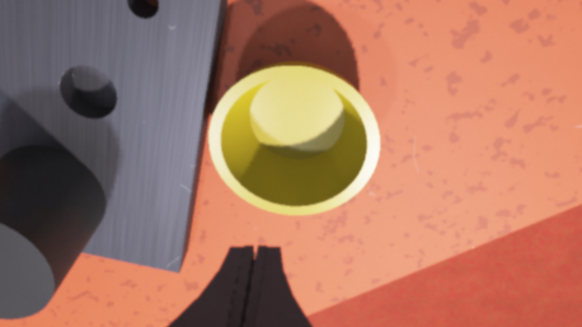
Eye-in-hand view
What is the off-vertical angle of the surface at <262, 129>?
roughly 90°
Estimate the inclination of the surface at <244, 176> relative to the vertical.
roughly 13°
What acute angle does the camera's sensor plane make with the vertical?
roughly 58°
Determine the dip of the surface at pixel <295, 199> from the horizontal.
roughly 79°
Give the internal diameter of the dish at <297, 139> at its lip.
roughly 6 cm
